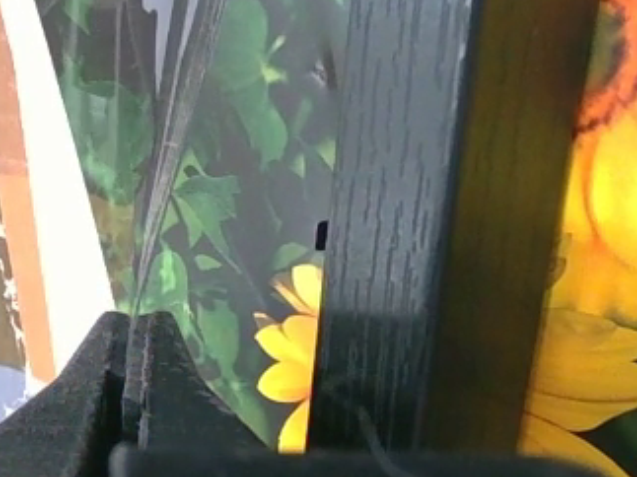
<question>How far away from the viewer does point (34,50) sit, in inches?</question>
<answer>8.5 inches</answer>
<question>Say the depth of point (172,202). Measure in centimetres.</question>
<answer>18.3 centimetres</answer>
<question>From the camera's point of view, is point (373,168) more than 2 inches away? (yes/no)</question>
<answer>yes</answer>
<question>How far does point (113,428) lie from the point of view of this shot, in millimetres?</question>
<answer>93 millimetres</answer>
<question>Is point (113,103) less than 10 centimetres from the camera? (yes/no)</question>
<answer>no</answer>
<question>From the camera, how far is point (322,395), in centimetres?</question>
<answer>12.7 centimetres</answer>
